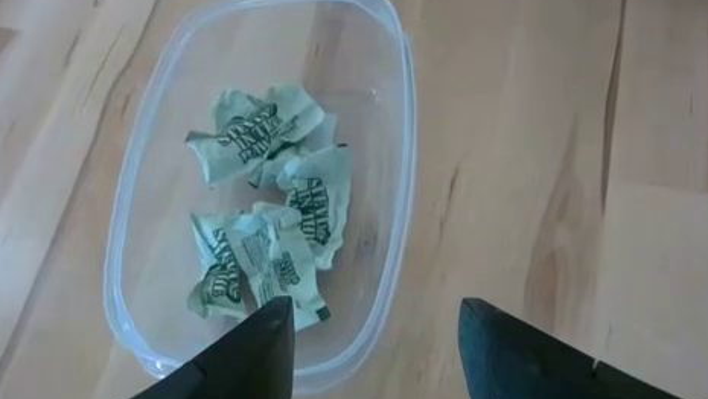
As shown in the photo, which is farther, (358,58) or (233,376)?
(358,58)

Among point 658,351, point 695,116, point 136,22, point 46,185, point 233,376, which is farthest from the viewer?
point 136,22

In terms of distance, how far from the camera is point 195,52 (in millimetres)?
250

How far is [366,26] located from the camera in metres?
0.240

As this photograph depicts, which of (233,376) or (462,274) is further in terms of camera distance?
(462,274)

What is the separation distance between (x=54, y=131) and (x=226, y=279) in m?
0.137

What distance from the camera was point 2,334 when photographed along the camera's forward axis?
0.661ft

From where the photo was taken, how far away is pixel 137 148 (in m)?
0.231

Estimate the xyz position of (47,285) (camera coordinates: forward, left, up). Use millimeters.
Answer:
(208, 135, -38)

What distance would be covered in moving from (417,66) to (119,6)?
170mm

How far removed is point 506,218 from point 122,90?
194mm

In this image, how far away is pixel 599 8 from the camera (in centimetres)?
22.3

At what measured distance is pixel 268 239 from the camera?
181mm

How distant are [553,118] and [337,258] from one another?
0.104 meters

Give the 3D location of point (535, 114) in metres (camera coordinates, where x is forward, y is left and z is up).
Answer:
(0.207, -0.074, 0.034)

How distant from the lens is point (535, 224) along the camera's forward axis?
188mm

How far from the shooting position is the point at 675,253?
0.577 feet
